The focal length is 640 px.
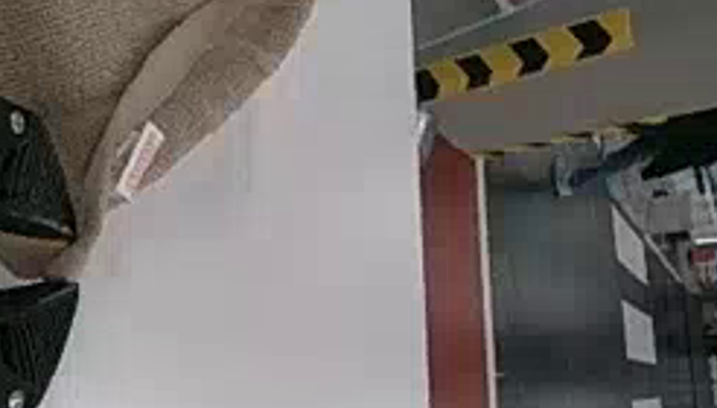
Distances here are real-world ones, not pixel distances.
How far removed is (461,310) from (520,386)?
81.8 centimetres

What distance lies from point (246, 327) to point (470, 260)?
2.679 meters

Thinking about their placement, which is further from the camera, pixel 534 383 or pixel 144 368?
pixel 534 383

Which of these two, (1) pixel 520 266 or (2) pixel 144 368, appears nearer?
(2) pixel 144 368

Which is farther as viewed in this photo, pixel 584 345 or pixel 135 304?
pixel 584 345

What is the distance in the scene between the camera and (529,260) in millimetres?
3746

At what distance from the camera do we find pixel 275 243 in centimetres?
32.8

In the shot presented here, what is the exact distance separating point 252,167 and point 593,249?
5.547 meters

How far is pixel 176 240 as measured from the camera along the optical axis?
0.875 feet

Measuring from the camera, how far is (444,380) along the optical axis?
2451 millimetres

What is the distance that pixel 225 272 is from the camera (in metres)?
0.291

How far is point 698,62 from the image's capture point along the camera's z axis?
2230mm

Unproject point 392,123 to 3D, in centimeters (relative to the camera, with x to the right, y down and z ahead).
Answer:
(2.3, -5.8, 47.3)

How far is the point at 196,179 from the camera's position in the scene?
0.285m

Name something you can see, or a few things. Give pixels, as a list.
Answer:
- small white tag [141, 161]

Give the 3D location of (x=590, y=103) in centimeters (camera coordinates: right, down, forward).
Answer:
(85.6, -37.0, 250.7)

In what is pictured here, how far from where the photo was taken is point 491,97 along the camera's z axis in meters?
2.457

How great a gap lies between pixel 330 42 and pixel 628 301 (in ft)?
22.258
